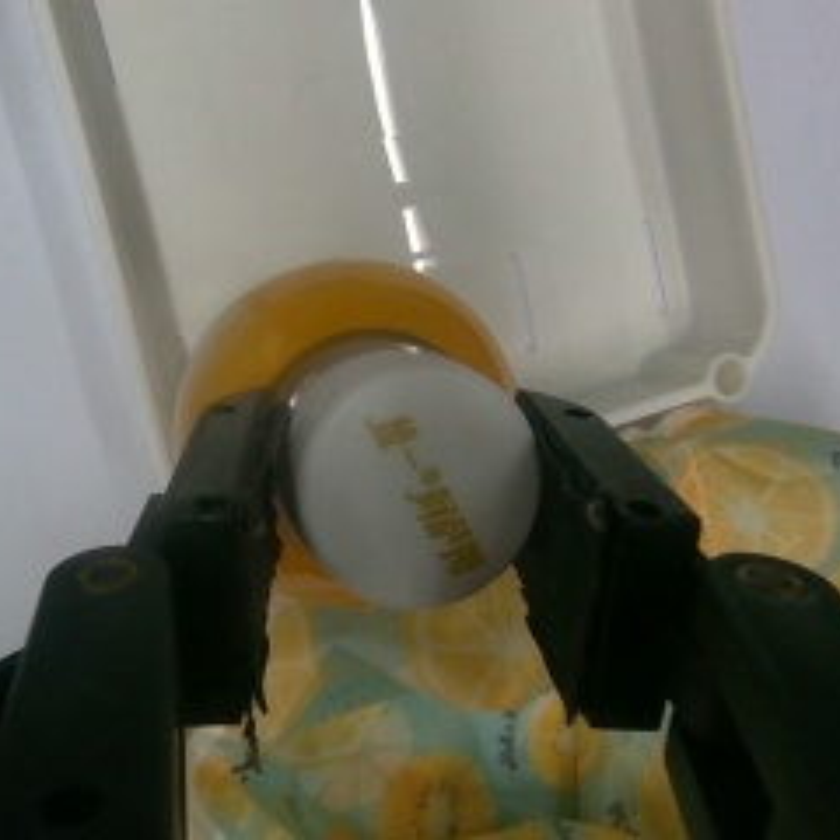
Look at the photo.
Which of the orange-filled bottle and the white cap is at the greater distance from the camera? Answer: orange-filled bottle
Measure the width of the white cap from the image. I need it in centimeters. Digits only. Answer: 3.0
